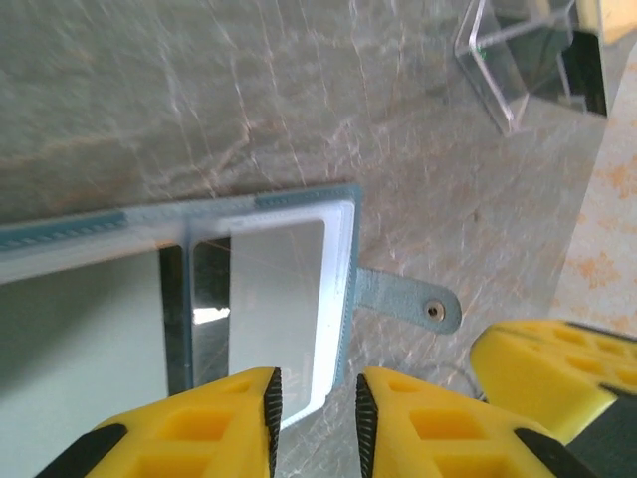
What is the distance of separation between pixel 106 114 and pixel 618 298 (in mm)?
684

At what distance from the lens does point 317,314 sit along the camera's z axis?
166 mm

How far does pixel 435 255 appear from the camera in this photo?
9.98 inches

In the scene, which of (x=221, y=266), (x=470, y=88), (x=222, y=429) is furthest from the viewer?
(x=470, y=88)

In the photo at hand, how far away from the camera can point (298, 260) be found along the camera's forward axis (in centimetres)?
14.9

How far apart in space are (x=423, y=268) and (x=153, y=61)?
194mm

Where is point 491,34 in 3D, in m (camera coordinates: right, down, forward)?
(0.093, -0.108, 0.204)

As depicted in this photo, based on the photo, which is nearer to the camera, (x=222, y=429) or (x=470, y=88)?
(x=222, y=429)

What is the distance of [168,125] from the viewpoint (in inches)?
4.31

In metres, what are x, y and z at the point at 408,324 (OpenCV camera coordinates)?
(0.062, 0.055, 0.255)

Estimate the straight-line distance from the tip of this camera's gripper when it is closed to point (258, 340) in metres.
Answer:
0.056

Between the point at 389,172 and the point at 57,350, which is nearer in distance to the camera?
the point at 57,350

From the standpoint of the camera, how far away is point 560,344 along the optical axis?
13.0 cm

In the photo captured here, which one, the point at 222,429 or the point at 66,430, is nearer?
the point at 222,429

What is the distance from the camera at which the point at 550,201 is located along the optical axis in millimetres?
415

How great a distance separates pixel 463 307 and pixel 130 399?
268mm

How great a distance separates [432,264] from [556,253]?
1.141 ft

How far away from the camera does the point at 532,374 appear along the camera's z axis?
120 mm

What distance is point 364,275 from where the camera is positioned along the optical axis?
0.191 meters

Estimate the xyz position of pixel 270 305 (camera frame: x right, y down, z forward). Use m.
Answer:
(-0.016, 0.024, 0.145)

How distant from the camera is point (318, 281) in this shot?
161mm

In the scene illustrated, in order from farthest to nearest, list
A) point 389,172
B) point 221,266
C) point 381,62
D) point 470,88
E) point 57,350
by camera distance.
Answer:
point 470,88
point 389,172
point 381,62
point 221,266
point 57,350

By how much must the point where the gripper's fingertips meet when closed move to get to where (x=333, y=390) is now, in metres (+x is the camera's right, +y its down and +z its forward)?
(0.010, 0.048, 0.121)

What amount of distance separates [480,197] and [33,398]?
0.889 feet

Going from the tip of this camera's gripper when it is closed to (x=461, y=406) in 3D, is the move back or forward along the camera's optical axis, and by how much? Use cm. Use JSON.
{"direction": "back", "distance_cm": 2.4}

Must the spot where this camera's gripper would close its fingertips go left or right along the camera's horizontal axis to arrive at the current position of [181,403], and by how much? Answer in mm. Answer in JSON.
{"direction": "left", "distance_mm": 25}
